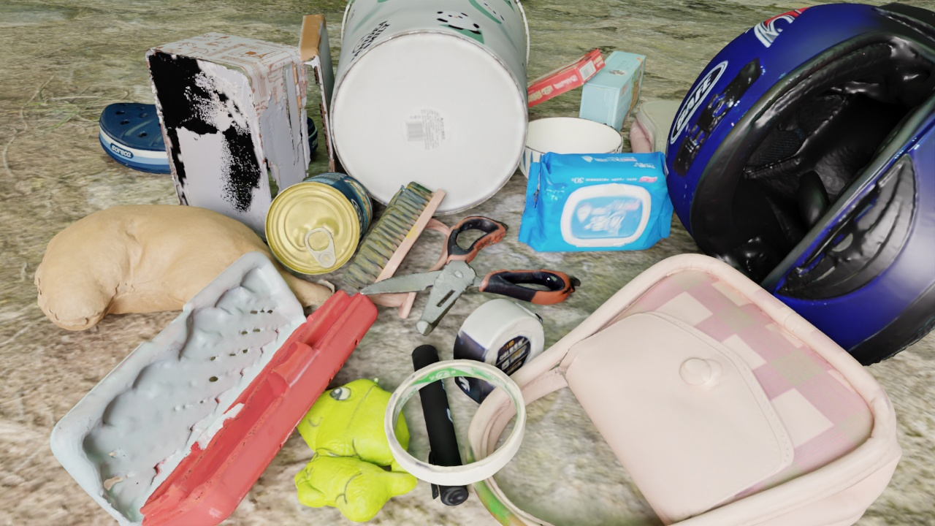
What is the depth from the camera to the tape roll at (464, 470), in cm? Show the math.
Edges: (384, 422), (525, 422)
Physical size parallel to the image plane ≈ 8.6 cm
Size in the image = 525 - 384 = 141 px
Focal length ≈ 670 px
Distance = focal length × physical size / size in the image = 670 × 8.6 / 141 = 40.9 cm
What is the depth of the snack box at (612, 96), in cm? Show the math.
Edges: (625, 52), (599, 123)
Physical size parallel to the image plane ≈ 10.4 cm
Size in the image = √((625 - 599)² + (123 - 52)²) = 76 px
Distance = focal length × physical size / size in the image = 670 × 10.4 / 76 = 91.7 cm
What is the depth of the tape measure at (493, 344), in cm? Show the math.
Edges: (456, 383), (538, 315)
Physical size parallel to the image plane ≈ 7.7 cm
Size in the image = √((538 - 456)² + (383 - 315)²) = 107 px
Distance = focal length × physical size / size in the image = 670 × 7.7 / 107 = 48.2 cm
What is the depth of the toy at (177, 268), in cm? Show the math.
Edges: (43, 313), (327, 287)
Physical size parallel to the image plane ≈ 23.6 cm
Size in the image = √((327 - 43)² + (313 - 287)²) = 285 px
Distance = focal length × physical size / size in the image = 670 × 23.6 / 285 = 55.5 cm
